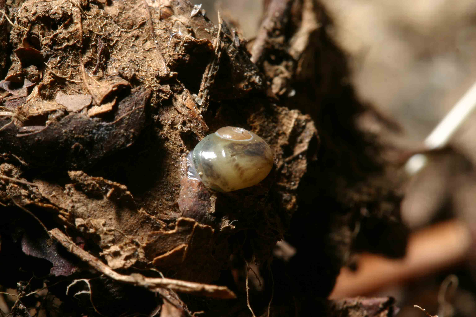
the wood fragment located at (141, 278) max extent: 1.0 cm.
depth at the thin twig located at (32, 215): 2.5 cm.
